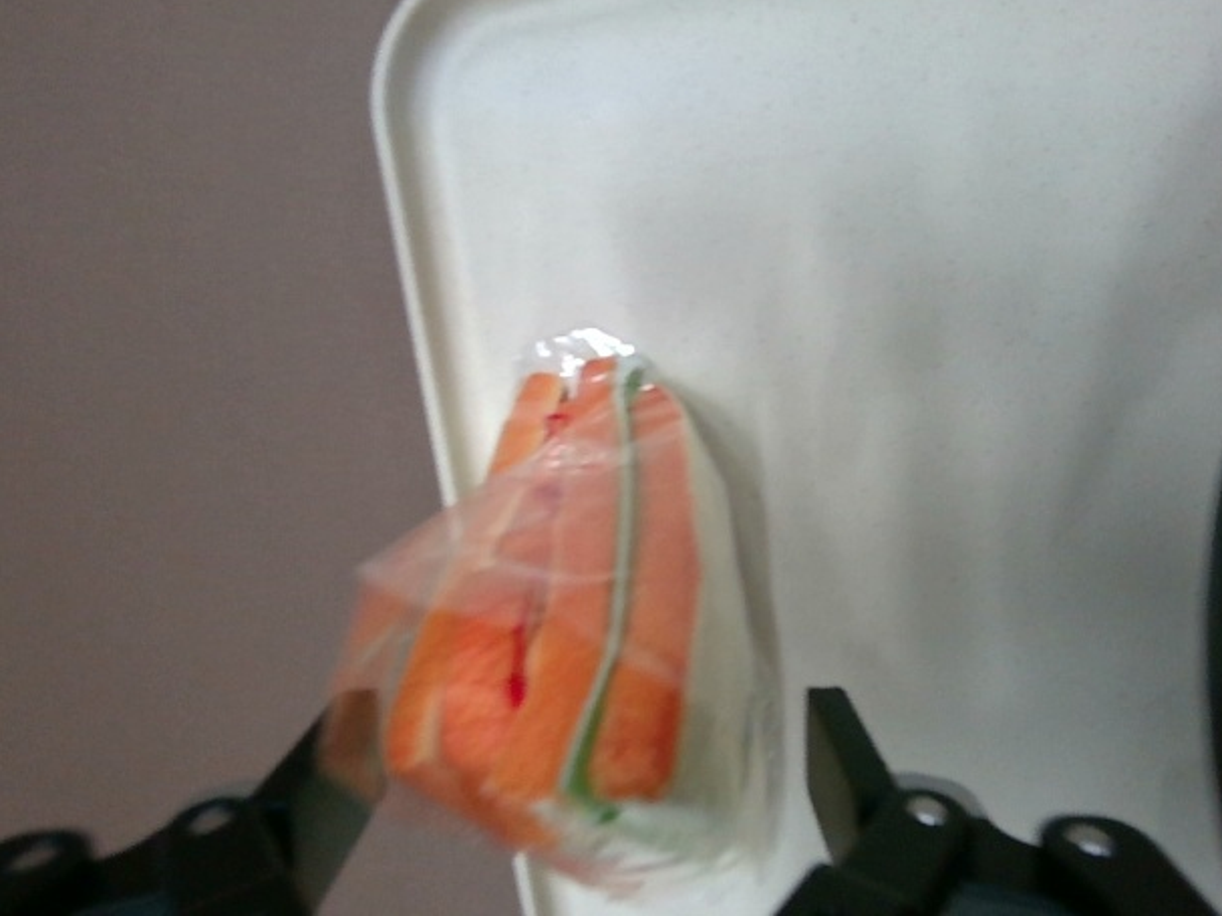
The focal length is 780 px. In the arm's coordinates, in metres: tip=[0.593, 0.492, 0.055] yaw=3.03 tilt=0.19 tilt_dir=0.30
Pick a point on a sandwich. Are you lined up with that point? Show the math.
Sandwich: pixel (580, 635)
Spot straight below the gripper: (600, 700)
Error right in the picture ≈ 0.004 m
Error up in the picture ≈ 0.029 m
Picture right, in the arm's axes = (cos(yaw), sin(yaw)) = (cos(3.03), sin(3.03)) = (-0.994, 0.111)
Picture up, in the arm's axes = (-sin(yaw), cos(yaw)) = (-0.111, -0.994)
Move = error right × picture right + error up × picture up = 0.004 × (-0.994, 0.111) + 0.029 × (-0.111, -0.994) = (-0.007, -0.028) m
Target = tip + move = (0.593, 0.492) + (-0.007, -0.028) = (0.586, 0.464) m
Distance to move = √((-0.007)² + (-0.028)²) = 0.029 m
Lined up (within 0.02 m)? 0.029 ≥ 0.02, so no
